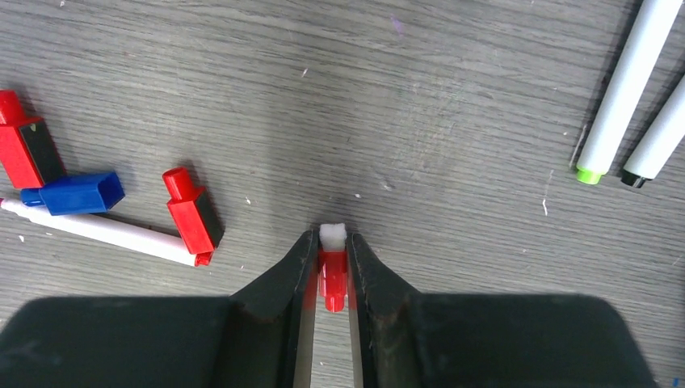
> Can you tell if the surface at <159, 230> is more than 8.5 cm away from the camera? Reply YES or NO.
YES.
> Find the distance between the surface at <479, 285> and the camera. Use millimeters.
About 162 mm from the camera.
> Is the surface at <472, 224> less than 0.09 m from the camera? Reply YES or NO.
NO.
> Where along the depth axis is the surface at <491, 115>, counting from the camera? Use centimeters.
It's about 12.6 cm away.
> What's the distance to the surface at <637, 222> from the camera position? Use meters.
Approximately 0.146 m.
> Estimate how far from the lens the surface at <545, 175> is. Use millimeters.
Depth: 137 mm.
